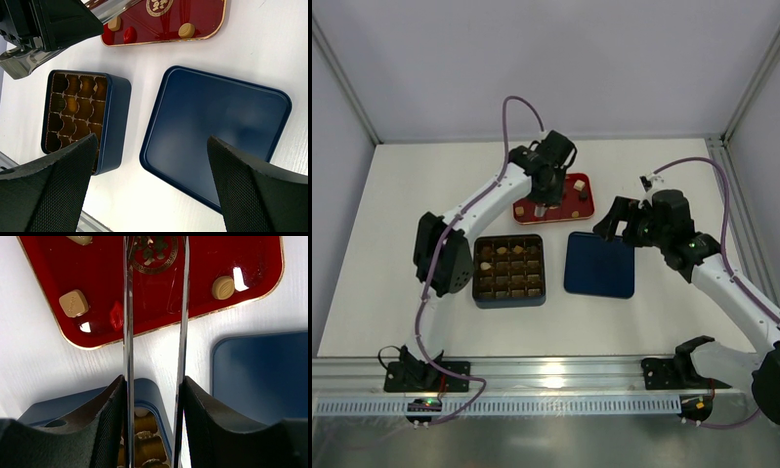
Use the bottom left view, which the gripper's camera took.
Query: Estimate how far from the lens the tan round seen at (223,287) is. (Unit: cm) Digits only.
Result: 22.6
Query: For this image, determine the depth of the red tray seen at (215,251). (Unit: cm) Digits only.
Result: 22.9
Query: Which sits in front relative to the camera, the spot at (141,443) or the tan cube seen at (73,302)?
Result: tan cube seen at (73,302)
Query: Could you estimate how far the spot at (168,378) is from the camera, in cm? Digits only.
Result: 28.0
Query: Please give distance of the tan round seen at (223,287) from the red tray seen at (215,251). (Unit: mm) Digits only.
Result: 39
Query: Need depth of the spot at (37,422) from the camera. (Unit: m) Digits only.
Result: 0.245
